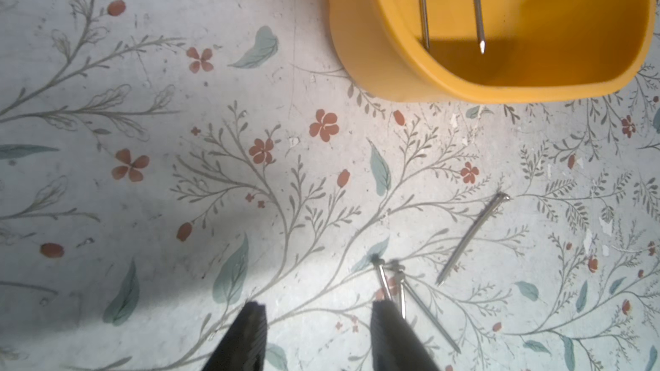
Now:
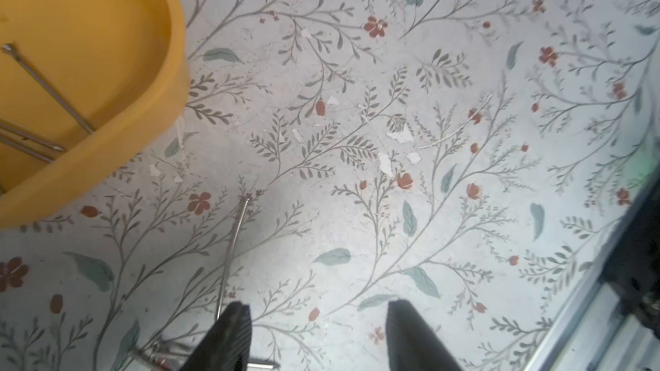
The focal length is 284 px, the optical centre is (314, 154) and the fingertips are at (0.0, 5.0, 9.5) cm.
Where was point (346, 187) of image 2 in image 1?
[559, 239]
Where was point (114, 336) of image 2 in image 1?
[368, 239]
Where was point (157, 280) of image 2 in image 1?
[415, 215]
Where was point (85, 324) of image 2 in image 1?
[354, 212]
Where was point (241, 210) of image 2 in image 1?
[492, 202]
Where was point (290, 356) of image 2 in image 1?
[469, 350]
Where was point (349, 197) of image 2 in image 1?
[557, 249]
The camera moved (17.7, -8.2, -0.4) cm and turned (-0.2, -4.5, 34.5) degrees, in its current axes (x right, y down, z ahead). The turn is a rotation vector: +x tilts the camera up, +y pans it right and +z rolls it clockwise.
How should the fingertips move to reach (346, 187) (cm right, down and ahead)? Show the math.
Same point in image 1: (559, 239)
Lens distortion: small
Corrected for the turn = (559, 239) rotated by (0.2, 4.5, -34.5) degrees = (605, 72)
Shift in x = 605 - 346 = 259 px
Pixels from centre = 605 - 314 = 291 px
Depth = (focal length × move right - pixels from centre × move ahead) / shift = (284 × 17.7 - 291 × (-0.4)) / 259 = (5026.8 - (-116.4)) / 259 = 5143.2 / 259 = 19.9 cm
Right of the camera ≈ 2.2 cm
Down from the camera ≈ 2.1 cm
From the fingertips = (right, down, depth) - fingertips = (2.2, 2.1, 19.9) - (0.0, 5.0, 9.5) = (2.2, -2.9, 10.4) cm
Between the fingers? no
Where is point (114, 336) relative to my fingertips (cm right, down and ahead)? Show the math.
Same point in image 1: (368, 239)
Lens distortion: small
Corrected for the turn = (368, 239) rotated by (0.2, 4.5, -34.5) degrees = (430, 187)
Shift in x = 430 - 114 = 316 px
Pixels from centre = 430 - 314 = 116 px
Depth = (focal length × move right - pixels from centre × move ahead) / shift = (284 × 17.7 - 116 × (-0.4)) / 316 = (5026.8 - (-46.4)) / 316 = 5073.2 / 316 = 16.1 cm
Right of the camera ≈ -11.4 cm
Down from the camera ≈ 9.6 cm
From the fingertips = (right, down, depth) - fingertips = (-11.4, 9.6, 16.1) - (0.0, 5.0, 9.5) = (-11.4, 4.6, 6.6) cm
Between the fingers? no
